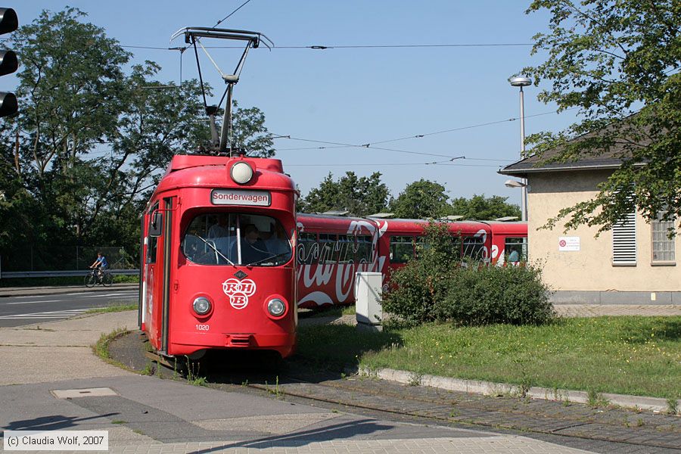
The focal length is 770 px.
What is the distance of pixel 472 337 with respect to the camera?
13938mm

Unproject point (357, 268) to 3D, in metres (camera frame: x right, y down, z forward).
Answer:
(0.54, 1.34, 24.64)

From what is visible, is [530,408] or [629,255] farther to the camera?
[629,255]

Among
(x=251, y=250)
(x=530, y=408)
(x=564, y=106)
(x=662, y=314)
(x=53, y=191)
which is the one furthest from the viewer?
(x=53, y=191)

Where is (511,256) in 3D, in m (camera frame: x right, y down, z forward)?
(4.35, 0.74, 19.56)

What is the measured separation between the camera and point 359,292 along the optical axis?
629 inches

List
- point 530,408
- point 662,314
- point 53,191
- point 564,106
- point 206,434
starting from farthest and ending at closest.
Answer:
point 53,191, point 662,314, point 564,106, point 530,408, point 206,434

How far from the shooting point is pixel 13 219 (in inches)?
1469

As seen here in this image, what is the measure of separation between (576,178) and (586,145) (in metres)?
9.43

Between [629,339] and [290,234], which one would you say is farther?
[629,339]

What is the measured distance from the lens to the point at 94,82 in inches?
1774

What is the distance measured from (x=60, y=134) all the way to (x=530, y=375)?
40793mm

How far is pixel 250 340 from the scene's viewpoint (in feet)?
34.7

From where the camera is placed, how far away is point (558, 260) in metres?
22.0

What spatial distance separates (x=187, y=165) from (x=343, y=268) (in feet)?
40.8

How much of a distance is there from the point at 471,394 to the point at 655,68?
19.9ft

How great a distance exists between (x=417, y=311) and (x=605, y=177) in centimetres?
821

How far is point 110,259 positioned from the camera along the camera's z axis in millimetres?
46812

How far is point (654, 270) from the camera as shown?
21.0m

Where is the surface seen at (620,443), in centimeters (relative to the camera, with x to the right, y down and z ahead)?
(269, 207, 739)

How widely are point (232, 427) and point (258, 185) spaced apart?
4.12 meters

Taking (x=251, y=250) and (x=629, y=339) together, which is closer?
(x=251, y=250)

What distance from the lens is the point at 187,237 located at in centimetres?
1098
